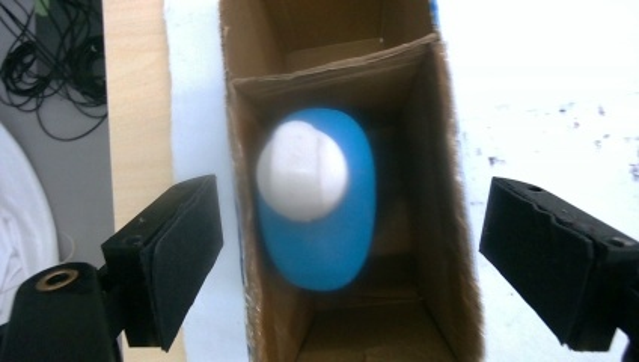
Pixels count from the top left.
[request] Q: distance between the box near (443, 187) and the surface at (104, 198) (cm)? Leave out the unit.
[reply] 122.2
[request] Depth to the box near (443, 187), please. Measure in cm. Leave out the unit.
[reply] 15.1
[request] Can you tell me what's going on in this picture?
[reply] A blue object with a white cap-like top sits inside an open cardboard box, with black gripper fingers on either side and some dark cables in the upper left corner.
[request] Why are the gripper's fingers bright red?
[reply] They aren't red; the gripper's fingers are black.
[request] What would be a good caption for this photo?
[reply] A blue, white-topped item resting in a cardboard compartment between two gripper fingers.
